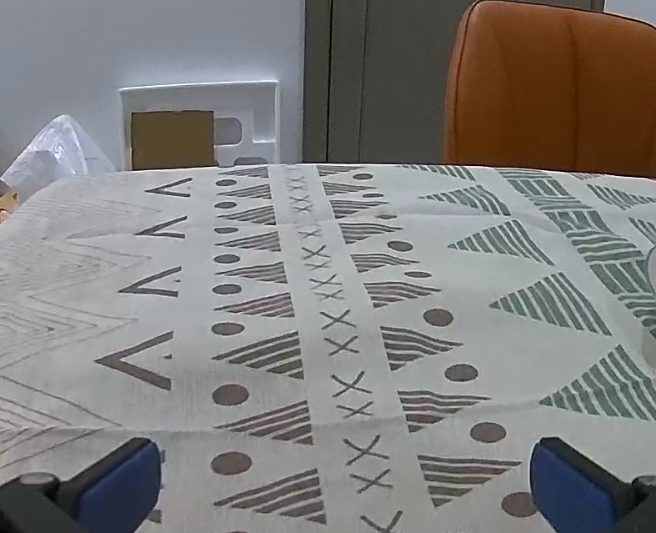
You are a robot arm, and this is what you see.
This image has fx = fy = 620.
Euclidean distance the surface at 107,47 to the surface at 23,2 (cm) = 30.5
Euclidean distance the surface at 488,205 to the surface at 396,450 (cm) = 29.3
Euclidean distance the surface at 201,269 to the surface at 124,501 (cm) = 31.4
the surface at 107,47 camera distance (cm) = 162.9
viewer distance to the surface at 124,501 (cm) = 11.3
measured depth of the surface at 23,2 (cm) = 153.2
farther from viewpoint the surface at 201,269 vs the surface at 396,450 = surface at 201,269
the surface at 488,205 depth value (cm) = 51.9
